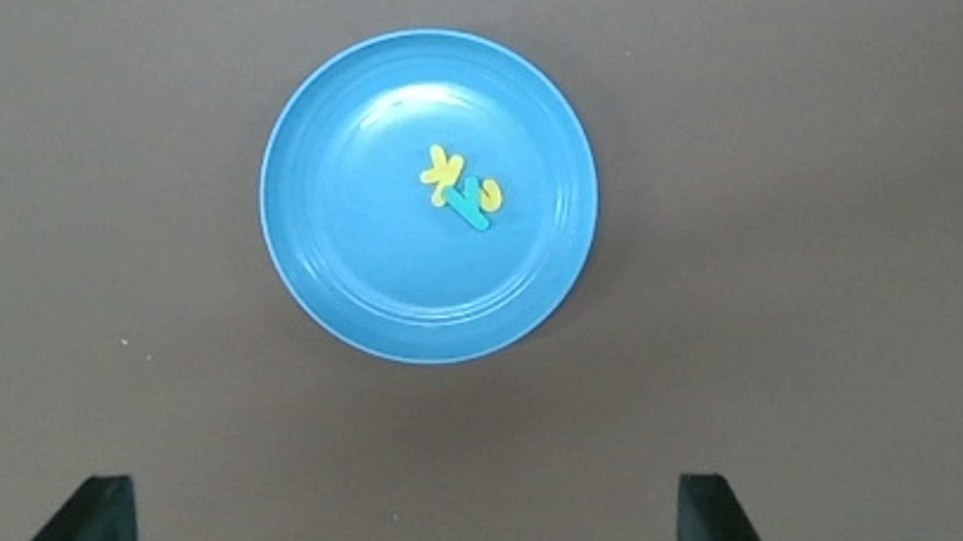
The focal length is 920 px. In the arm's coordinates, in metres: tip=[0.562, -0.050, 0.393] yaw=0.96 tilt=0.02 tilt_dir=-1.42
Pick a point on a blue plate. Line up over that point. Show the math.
Blue plate: at (425, 174)
Spot straight below the gripper: (461, 184)
Offset right in the picture ≈ -0.022 m
Offset up in the picture ≈ 0.007 m
Picture right, in the arm's axes = (cos(yaw), sin(yaw)) = (cos(0.96), sin(0.96)) = (0.574, 0.819)
Picture up, in the arm's axes = (-sin(yaw), cos(yaw)) = (-0.819, 0.574)
Move = offset right × picture right + offset up × picture up = -0.022 × (0.574, 0.819) + 0.007 × (-0.819, 0.574) = (-0.018, -0.014) m
Target = tip + move = (0.562, -0.050) + (-0.018, -0.014) = (0.544, -0.064) m
Distance to move = √((-0.018)² + (-0.014)²) = 0.023 m
Lined up before the move (within 0.02 m)? 0.023 ≥ 0.02, so no
